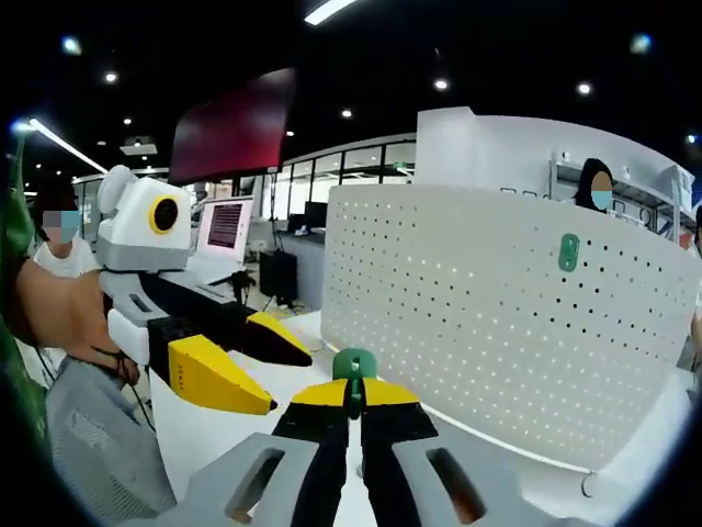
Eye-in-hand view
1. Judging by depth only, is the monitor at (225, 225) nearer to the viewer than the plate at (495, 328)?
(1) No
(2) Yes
1
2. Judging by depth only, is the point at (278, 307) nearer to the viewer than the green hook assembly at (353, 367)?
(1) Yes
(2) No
2
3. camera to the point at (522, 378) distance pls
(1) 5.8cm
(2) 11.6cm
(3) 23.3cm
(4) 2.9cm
3
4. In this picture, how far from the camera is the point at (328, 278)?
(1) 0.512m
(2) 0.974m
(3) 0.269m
1
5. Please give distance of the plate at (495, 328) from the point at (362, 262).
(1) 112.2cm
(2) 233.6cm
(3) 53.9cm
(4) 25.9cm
4
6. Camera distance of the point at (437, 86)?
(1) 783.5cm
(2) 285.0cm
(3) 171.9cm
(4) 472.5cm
3
